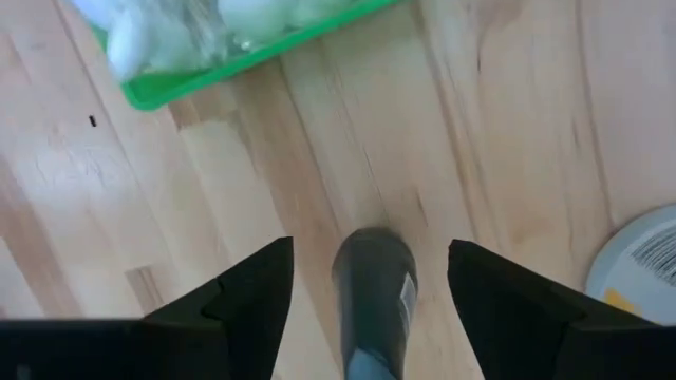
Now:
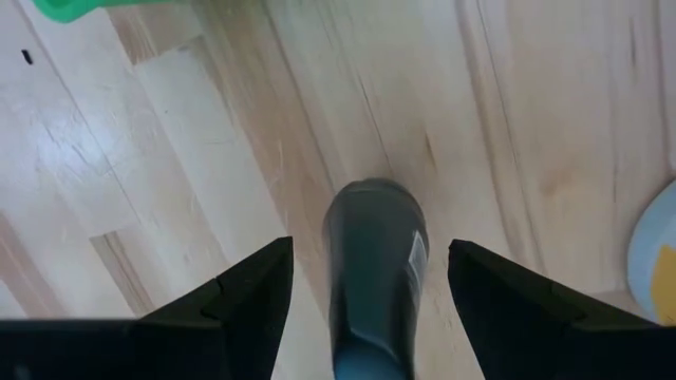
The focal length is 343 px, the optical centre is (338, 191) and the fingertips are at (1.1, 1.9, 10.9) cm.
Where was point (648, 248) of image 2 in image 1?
[598, 291]
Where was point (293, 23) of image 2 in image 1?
[311, 103]
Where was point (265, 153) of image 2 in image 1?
[283, 203]
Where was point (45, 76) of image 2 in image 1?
[105, 136]
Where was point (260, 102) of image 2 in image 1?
[281, 162]
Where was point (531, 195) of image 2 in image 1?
[504, 242]
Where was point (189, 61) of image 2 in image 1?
[225, 129]
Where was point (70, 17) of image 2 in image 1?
[149, 108]
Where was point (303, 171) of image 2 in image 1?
[315, 218]
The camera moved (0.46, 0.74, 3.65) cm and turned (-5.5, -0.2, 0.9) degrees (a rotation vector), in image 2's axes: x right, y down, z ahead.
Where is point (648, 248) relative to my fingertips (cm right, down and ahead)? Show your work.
In image 1: (598, 291)
Lens distortion: small
Corrected for the turn = (598, 291) rotated by (5.5, 0.2, -0.9) degrees = (595, 252)
Parallax in x = 595 - 648 = -53 px
Pixels from centre = 595 - 338 = 257 px
Depth = (focal length · move right - pixels from centre · move ahead) / parallax = (343 · 0.46 - 257 · 3.65) / (-53) = (157.78 - 938.05) / (-53) = -780.27 / (-53) = 14.7 cm
Right of the camera ≈ 13.5 cm
Down from the camera ≈ 2.5 cm
From the fingertips = (right, down, depth) - fingertips = (13.5, 2.5, 14.7) - (1.1, 1.9, 10.9) = (12.4, 0.6, 3.8) cm
Is that point where the fingertips would close? no
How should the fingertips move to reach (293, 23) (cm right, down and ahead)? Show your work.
In image 1: (311, 103)
Lens distortion: small
Corrected for the turn = (311, 103) rotated by (5.5, 0.2, -0.9) degrees = (310, 67)
Parallax in y = 67 - 23 = 44 px
Pixels from centre = 67 - 191 = -124 px
Depth = (focal length · move down - pixels from centre · move ahead) / parallax = (343 · 0.74 - (-124) · 3.65) / 44 = (253.82 - (-452.6)) / 44 = 706.42 / 44 = 16.1 cm
Right of the camera = (x - centre x) · depth / focal length = (293 - 338) · 16.1 / 343 = -2.1 cm
Down from the camera = (y - centre y) · depth / focal length = (23 - 191) · 16.1 / 343 = -7.9 cm
From the fingertips = (right, down, depth) - fingertips = (-2.1, -7.9, 16.1) - (1.1, 1.9, 10.9) = (-3.2, -9.8, 5.2) cm
Is that point where the fingertips would close? no
